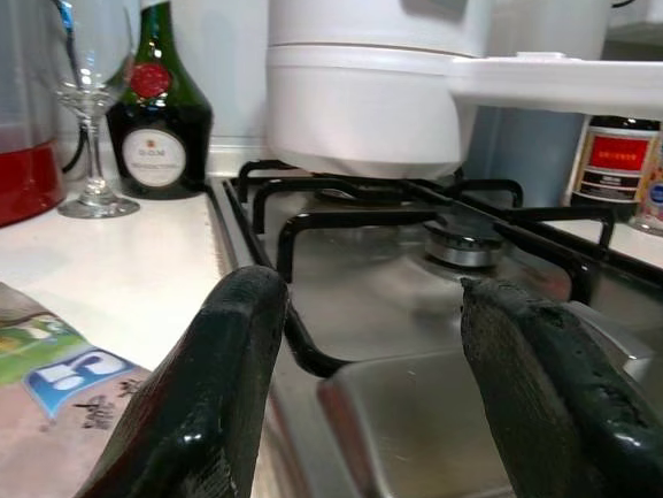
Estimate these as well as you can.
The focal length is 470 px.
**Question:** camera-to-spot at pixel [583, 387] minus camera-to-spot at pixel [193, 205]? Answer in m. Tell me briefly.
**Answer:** Around -0.396 m, I think.

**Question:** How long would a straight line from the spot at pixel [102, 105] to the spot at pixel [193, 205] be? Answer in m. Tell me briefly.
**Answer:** It's about 0.118 m.

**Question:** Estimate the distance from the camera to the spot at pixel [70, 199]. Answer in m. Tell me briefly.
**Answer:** The spot at pixel [70, 199] sits about 0.432 m away.

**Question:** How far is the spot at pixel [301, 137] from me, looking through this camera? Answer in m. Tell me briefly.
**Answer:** It's roughly 0.380 m from the lens.

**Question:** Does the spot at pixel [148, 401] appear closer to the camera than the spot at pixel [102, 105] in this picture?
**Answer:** yes

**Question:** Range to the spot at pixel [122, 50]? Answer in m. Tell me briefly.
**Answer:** The depth is 0.413 m.

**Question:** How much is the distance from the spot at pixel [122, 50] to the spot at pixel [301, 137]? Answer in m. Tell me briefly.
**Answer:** The distance is about 0.189 m.

